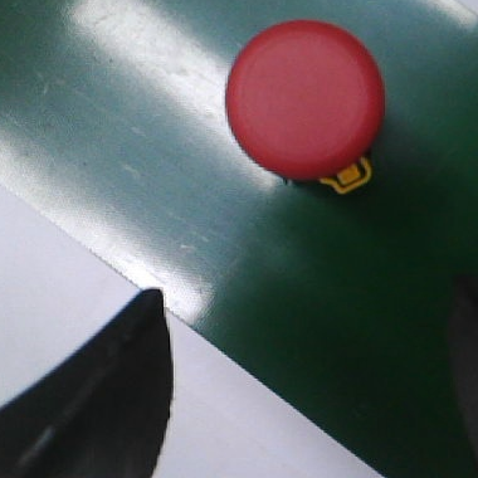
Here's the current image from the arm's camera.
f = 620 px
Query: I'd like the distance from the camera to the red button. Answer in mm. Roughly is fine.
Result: approx. 84 millimetres
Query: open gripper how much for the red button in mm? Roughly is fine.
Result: approx. 22 millimetres
